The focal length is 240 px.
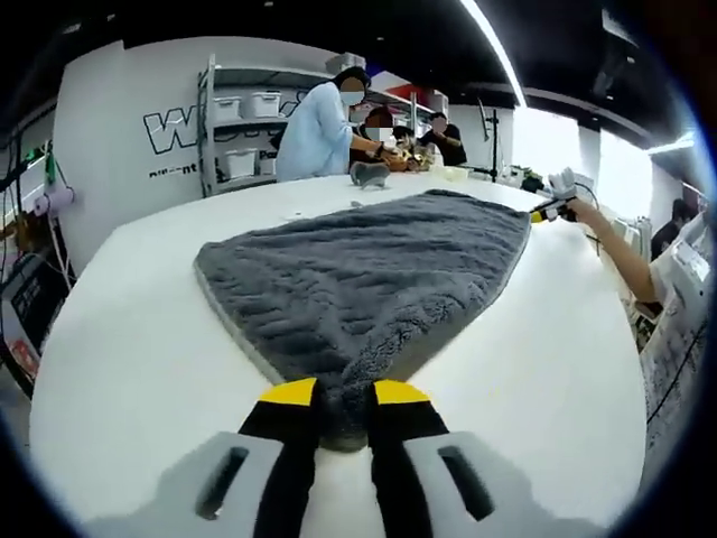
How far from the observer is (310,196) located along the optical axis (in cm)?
63.3

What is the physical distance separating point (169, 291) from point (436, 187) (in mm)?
945

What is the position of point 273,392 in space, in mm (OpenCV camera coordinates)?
(-33, 52, 87)

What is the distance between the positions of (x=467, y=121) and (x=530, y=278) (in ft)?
19.719

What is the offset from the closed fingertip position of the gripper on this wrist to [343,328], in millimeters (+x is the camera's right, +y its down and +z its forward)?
(-3, -12, 30)

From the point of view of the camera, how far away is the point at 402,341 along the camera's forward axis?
0.134 metres

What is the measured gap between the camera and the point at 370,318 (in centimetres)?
16.2

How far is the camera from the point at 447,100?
157.17 inches

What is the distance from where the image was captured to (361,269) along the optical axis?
0.224 m

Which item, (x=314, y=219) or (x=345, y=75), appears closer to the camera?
(x=314, y=219)

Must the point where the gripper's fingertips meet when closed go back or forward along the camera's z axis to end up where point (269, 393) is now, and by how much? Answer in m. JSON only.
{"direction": "back", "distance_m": 0.038}

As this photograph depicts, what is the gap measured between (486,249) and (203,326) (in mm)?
342

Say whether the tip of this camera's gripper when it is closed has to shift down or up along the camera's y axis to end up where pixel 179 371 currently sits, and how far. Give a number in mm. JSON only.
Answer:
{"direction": "down", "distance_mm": 20}

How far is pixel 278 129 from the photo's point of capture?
7.703 feet

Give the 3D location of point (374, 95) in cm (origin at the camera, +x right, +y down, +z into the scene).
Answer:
(33.3, -256.8, 275.0)

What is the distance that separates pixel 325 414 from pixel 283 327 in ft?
0.238

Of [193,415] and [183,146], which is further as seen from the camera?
[183,146]

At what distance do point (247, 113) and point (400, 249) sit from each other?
2166mm

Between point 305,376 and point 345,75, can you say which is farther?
point 345,75

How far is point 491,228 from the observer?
381 millimetres

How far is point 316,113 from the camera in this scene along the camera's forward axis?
105.6cm

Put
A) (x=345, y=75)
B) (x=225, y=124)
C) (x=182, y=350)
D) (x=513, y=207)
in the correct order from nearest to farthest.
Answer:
(x=182, y=350)
(x=513, y=207)
(x=345, y=75)
(x=225, y=124)

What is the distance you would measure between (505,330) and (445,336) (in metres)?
0.064

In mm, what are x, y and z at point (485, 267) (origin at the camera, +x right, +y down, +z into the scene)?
(155, -5, 243)

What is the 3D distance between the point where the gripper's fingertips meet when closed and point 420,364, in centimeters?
4.8

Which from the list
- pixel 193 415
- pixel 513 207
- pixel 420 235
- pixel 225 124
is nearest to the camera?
pixel 193 415

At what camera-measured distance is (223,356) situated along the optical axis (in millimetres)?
141
